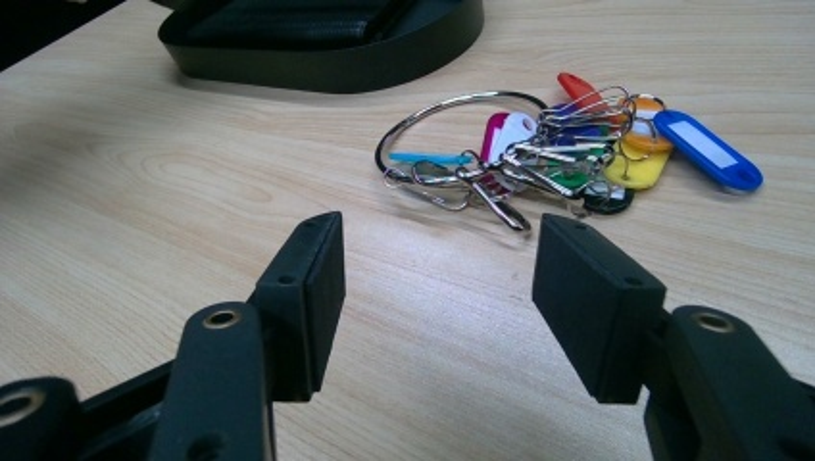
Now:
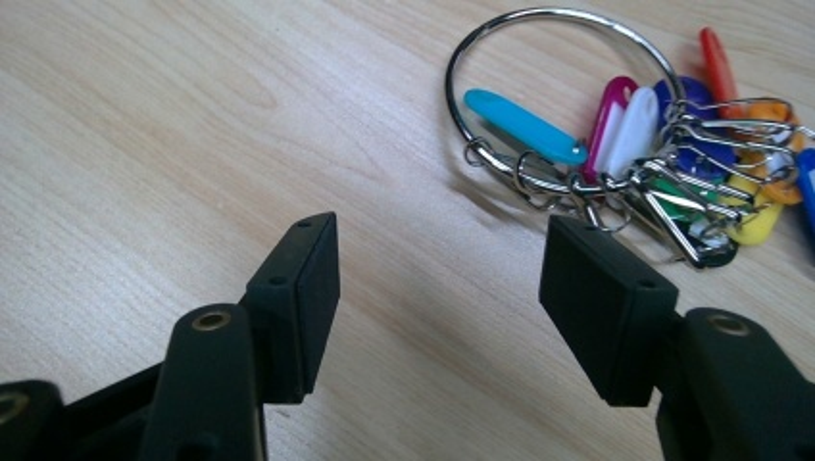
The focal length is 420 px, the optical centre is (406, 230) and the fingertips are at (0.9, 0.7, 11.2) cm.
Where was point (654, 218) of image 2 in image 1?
[539, 184]
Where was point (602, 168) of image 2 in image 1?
[486, 162]
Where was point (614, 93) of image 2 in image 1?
[494, 122]
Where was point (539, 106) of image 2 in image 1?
[451, 152]
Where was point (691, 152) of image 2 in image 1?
[559, 137]
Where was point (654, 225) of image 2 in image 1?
[546, 191]
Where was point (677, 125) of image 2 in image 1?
[542, 124]
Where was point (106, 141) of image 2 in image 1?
[167, 242]
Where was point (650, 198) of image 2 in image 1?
[525, 168]
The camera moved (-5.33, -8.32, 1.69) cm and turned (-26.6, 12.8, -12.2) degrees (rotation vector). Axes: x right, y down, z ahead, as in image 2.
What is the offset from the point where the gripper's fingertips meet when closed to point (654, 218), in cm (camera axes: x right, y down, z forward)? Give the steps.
Same point in image 1: (539, 184)
Lens distortion: small
With the camera's turn undone = (539, 184) rotated by (26.6, -12.8, 12.2) degrees = (483, -7)
Shift in y = -7 − 218 = -225 px
Pixels from centre = -7 − 230 = -237 px
Depth = (focal length × move down − pixels from centre × move ahead) / shift = (420 × (-8.32) − (-237) × 1.69) / (-225) = (-3494.4 − (-400.53)) / (-225) = -3093.87 / (-225) = 13.8 cm
Right of the camera = (x − centre x) × depth / focal length = (654 − 406) × 13.8 / 420 = 8.1 cm
Down from the camera = (y − centre y) × depth / focal length = (218 − 230) × 13.8 / 420 = -0.4 cm
From the fingertips = (right, down, depth) − fingertips = (8.1, -0.4, 13.8) − (0.9, 0.7, 11.2) = (7.2, -1.1, 2.6) cm
If I closed now, would that point be between the fingertips? no
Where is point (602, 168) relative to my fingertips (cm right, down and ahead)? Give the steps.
Same point in image 1: (486, 162)
Lens distortion: small
With the camera's turn undone = (486, 162) rotated by (26.6, -12.8, 12.2) degrees = (435, -54)
Shift in y = -54 − 168 = -222 px
Pixels from centre = -54 − 230 = -284 px
Depth = (focal length × move down − pixels from centre × move ahead) / shift = (420 × (-8.32) − (-284) × 1.69) / (-222) = (-3494.4 − (-479.96)) / (-222) = -3014.44 / (-222) = 13.6 cm
Right of the camera = (x − centre x) × depth / focal length = (602 − 406) × 13.6 / 420 = 6.3 cm
Down from the camera = (y − centre y) × depth / focal length = (168 − 230) × 13.6 / 420 = -2.0 cm
From the fingertips = (right, down, depth) − fingertips = (6.3, -2.0, 13.6) − (0.9, 0.7, 11.2) = (5.4, -2.7, 2.4) cm
If I closed now, would that point be between the fingertips? no
